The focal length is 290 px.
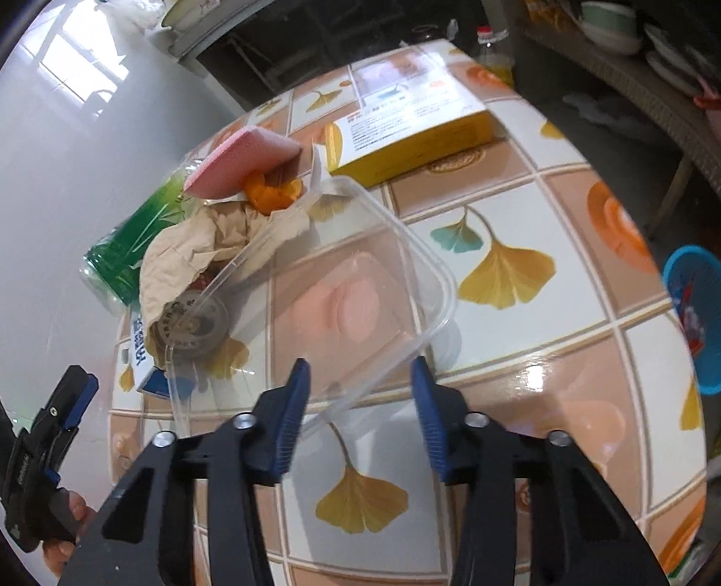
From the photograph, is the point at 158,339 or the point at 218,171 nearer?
the point at 158,339

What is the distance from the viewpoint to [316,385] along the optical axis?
0.150 metres

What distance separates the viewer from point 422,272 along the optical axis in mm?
149

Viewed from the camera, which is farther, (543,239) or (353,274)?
(353,274)

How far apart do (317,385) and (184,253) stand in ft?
0.414

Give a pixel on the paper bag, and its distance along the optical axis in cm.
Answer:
(193, 246), 17.3 cm

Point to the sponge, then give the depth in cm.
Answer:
[244,160], 19.9 cm

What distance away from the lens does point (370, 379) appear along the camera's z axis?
0.450 feet

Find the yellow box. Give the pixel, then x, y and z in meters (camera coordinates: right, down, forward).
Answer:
(412, 125), at (0.033, -0.107, 0.159)

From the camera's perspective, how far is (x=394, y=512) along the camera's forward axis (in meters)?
0.102

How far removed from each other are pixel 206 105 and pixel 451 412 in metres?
1.132

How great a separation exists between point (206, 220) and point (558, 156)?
0.260 meters

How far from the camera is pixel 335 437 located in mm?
131

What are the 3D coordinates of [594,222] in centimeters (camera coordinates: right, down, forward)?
(12.6, -3.8, 11.2)

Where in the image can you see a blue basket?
(696, 316)

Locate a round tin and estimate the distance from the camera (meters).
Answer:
(193, 326), 0.175 meters

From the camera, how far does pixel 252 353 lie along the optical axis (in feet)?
0.592

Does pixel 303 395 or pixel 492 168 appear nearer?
pixel 303 395

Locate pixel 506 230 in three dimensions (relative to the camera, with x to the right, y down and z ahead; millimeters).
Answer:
(77, -34, 135)

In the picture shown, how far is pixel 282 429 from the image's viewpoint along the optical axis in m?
0.077

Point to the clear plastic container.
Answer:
(338, 288)

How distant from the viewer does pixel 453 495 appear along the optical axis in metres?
0.096

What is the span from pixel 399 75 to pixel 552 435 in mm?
347
